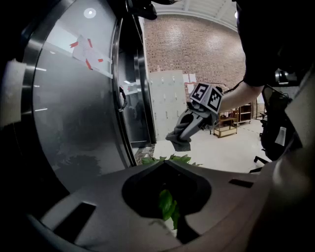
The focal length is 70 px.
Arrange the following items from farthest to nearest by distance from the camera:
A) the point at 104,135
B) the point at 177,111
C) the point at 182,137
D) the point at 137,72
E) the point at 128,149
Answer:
1. the point at 177,111
2. the point at 137,72
3. the point at 128,149
4. the point at 104,135
5. the point at 182,137

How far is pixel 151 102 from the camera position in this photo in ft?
5.478

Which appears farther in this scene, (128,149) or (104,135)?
(128,149)

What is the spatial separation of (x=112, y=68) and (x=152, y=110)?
48.23 inches

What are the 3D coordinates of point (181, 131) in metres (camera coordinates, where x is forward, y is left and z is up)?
(0.231, -0.069, -0.020)

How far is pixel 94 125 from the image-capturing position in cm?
43.6

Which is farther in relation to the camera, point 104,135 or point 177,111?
point 177,111

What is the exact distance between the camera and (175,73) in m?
1.577

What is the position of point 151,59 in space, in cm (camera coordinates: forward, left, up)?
(152.9, 21.7, 167.9)

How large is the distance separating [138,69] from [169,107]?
1119 mm

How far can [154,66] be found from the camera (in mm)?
1589

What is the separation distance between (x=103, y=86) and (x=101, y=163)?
0.624 meters

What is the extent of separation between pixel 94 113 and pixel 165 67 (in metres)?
1.920

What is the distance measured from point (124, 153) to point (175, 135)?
0.795 metres

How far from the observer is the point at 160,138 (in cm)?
187.8

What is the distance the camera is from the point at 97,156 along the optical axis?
428mm

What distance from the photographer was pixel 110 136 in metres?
0.594

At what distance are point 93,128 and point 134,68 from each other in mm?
1590

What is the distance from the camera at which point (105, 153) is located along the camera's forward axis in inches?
20.26

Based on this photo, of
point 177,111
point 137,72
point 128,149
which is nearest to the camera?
point 128,149

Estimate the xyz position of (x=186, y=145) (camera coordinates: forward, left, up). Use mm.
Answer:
(237, -89, -68)

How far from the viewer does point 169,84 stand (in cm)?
163.2

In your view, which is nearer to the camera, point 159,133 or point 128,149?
point 128,149
